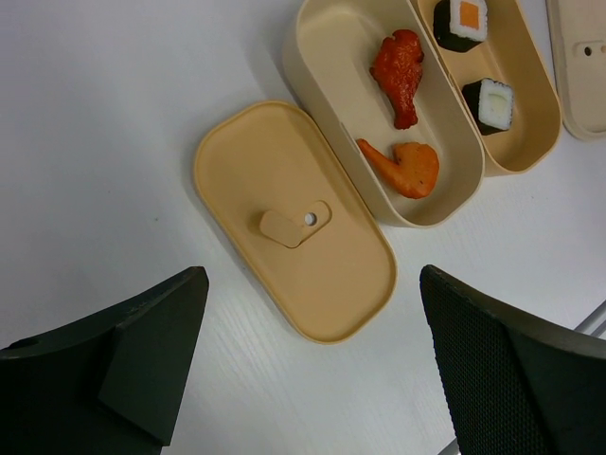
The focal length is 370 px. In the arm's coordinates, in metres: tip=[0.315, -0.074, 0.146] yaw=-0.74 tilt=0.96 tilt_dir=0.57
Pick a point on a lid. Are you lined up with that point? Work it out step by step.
Lid: at (272, 182)
Spot straight below the gripper: (253, 262)
Offset right in the image ≈ 0.014 m
Offset up in the image ≈ 0.059 m
Image right, in the arm's axes = (cos(yaw), sin(yaw)) = (cos(-0.74), sin(-0.74)) = (0.738, -0.674)
Image up, in the arm's axes = (-sin(yaw), cos(yaw)) = (0.674, 0.738)
Move = offset right * image right + offset up * image up = 0.014 * (0.738, -0.674) + 0.059 * (0.674, 0.738) = (0.050, 0.034) m
Goal = tip + move = (0.315, -0.074) + (0.050, 0.034) = (0.365, -0.040) m
Distance to move = sqrt(0.050^2 + 0.034^2) = 0.060 m
Lined up (within 0.02 m)? 0.060 >= 0.02, so no
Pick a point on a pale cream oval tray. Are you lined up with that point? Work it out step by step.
Pale cream oval tray: at (335, 37)
Spot straight below the gripper: (253, 262)
Offset right in the image ≈ 0.065 m
Offset up in the image ≈ 0.176 m
Image right, in the arm's axes = (cos(yaw), sin(yaw)) = (cos(-0.74), sin(-0.74)) = (0.738, -0.674)
Image up, in the arm's axes = (-sin(yaw), cos(yaw)) = (0.674, 0.738)
Move = offset right * image right + offset up * image up = 0.065 * (0.738, -0.674) + 0.176 * (0.674, 0.738) = (0.167, 0.086) m
Goal = tip + move = (0.315, -0.074) + (0.167, 0.086) = (0.482, 0.012) m
Distance to move = sqrt(0.167^2 + 0.086^2) = 0.188 m
Lined up (within 0.02 m)? 0.188 >= 0.02, so no
